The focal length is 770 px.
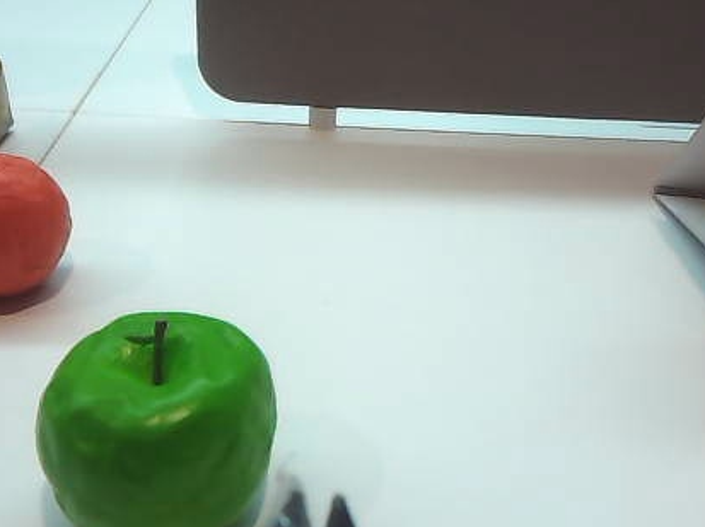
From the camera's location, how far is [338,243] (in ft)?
1.59

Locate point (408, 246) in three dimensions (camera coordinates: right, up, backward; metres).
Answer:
(0.036, 0.011, -0.490)

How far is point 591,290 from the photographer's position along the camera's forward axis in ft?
1.50

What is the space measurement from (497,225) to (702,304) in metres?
0.14

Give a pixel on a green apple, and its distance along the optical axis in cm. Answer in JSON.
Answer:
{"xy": [154, 432], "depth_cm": 24.7}

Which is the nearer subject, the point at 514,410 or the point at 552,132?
the point at 514,410

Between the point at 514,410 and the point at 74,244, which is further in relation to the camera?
the point at 74,244

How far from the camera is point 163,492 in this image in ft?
0.82

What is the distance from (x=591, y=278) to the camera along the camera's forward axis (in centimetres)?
46.8

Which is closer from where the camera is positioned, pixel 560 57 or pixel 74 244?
pixel 74 244

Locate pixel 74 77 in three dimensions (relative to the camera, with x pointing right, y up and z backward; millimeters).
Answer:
(-252, 169, -710)

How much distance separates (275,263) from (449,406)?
0.15m

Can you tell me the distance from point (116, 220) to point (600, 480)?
0.32 meters

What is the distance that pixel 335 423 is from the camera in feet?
1.14

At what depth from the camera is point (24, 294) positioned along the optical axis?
0.42 metres

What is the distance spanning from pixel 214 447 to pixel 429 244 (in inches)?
10.48

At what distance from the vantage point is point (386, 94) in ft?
2.09

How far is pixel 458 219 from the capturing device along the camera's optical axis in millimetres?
526
